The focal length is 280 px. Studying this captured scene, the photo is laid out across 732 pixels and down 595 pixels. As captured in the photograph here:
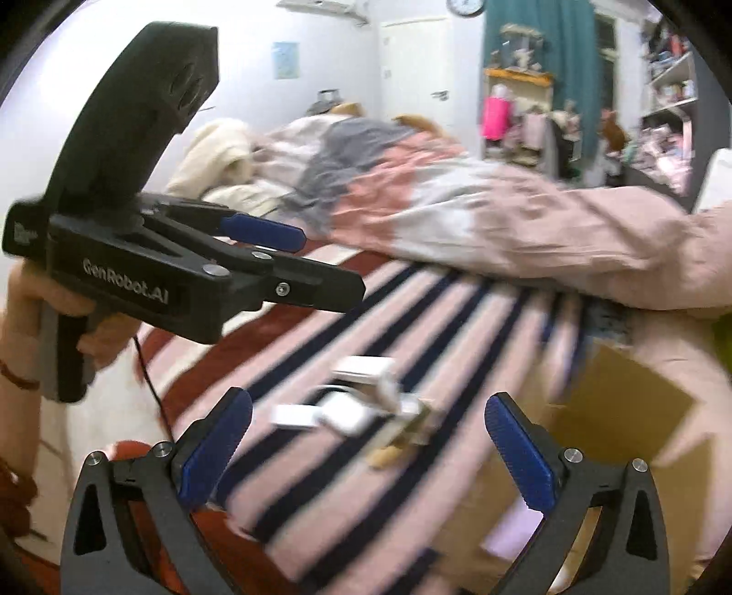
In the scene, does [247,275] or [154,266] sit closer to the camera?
[154,266]

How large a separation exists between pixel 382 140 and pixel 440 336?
54.2cm

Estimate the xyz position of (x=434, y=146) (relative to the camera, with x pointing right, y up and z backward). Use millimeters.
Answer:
(185, 441, -642)

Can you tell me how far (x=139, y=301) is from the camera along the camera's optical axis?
0.074 meters

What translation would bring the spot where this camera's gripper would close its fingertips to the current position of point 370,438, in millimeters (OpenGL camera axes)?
(5, -95, -146)

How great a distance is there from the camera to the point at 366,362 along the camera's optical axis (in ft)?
0.992

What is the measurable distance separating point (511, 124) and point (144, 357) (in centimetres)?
281.6

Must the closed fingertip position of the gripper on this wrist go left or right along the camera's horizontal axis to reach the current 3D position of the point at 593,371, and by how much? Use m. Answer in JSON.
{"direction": "right", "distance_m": 0.175}

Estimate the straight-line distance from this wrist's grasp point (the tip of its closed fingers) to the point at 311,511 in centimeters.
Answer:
17.4

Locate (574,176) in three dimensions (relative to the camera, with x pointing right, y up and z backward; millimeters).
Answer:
(1845, 1192, -1758)

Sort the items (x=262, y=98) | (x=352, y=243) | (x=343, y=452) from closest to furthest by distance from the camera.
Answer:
1. (x=343, y=452)
2. (x=352, y=243)
3. (x=262, y=98)

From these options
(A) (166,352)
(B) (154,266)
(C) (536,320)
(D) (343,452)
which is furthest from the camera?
(C) (536,320)

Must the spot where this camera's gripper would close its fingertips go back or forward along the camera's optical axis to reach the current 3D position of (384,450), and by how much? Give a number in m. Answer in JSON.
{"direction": "forward", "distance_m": 0.132}

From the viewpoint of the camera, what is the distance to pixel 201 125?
5.067 ft

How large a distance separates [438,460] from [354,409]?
4.20 inches

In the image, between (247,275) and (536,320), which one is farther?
(536,320)

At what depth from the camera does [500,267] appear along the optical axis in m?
0.449

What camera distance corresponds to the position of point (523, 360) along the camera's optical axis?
34.8 centimetres

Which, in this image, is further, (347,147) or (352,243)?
(347,147)

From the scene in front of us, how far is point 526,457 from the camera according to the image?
7.2 cm

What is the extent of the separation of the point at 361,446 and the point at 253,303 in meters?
0.224

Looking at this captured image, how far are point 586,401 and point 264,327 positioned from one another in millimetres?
399

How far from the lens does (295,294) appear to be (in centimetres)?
11.5

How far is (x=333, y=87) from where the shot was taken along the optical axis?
7.147ft

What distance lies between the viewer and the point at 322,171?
64.6cm

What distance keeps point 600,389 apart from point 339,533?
251 mm

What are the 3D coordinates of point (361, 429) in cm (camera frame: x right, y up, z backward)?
(-0.4, -12.4, -28.3)
